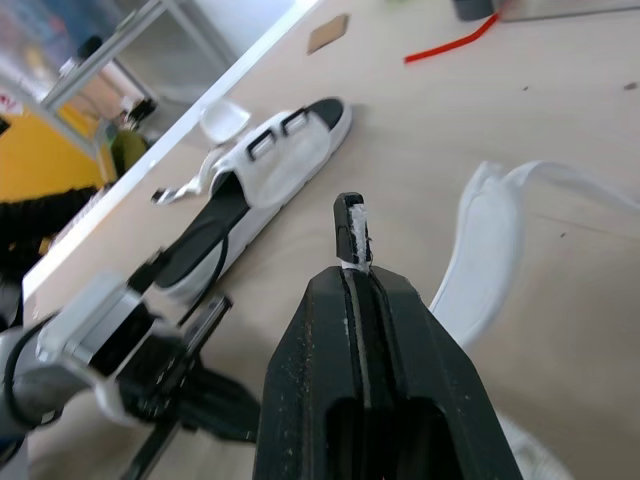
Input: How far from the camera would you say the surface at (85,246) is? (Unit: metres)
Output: Approximately 0.637 metres.
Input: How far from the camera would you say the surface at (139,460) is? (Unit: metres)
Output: Approximately 0.225 metres.
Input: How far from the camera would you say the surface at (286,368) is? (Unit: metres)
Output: Approximately 0.064 metres.
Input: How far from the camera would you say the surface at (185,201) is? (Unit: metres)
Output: Approximately 0.513 metres.
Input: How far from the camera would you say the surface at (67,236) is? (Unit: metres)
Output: Approximately 0.721 metres.
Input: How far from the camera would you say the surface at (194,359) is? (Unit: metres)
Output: Approximately 0.236 metres.
